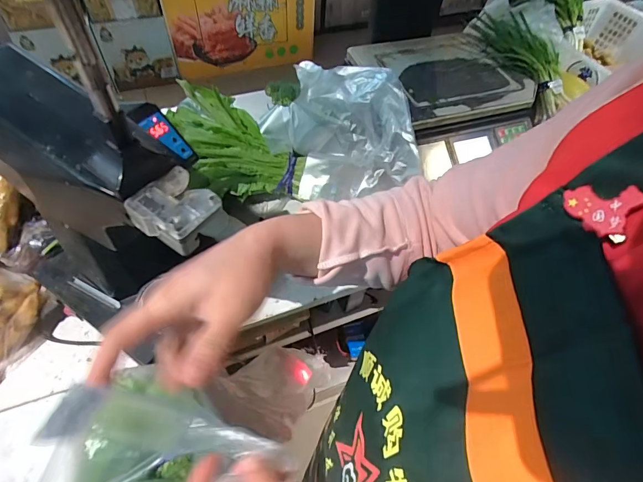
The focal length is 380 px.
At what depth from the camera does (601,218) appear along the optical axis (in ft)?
0.60

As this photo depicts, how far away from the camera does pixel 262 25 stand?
86.85 inches

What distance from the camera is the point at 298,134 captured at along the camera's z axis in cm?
76.7

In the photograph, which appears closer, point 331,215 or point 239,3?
point 331,215

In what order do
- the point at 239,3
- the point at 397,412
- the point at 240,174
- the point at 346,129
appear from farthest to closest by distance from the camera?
the point at 239,3
the point at 346,129
the point at 240,174
the point at 397,412

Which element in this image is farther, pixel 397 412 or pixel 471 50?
pixel 471 50

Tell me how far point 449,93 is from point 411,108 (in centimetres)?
9.8

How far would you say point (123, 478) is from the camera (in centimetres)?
32.0

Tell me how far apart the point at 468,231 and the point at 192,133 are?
0.54 metres

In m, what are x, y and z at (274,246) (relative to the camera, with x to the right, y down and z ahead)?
(-0.034, 0.004, 0.280)

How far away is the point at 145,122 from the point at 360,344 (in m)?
1.00

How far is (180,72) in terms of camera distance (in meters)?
2.14

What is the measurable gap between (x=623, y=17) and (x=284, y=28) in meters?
1.82

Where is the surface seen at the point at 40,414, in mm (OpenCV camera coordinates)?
(-382, 237, 520)

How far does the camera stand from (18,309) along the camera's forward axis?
55.4cm

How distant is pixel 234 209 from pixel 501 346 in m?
0.59

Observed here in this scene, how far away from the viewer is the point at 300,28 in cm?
243.6

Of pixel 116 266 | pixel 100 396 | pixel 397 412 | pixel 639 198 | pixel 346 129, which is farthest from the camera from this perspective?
pixel 346 129

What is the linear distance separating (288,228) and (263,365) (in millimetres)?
709

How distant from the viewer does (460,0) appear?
2296 mm

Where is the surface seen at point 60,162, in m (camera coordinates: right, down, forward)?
(-0.229, -0.069, 0.336)

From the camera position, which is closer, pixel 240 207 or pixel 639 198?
pixel 639 198

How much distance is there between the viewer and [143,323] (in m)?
0.24
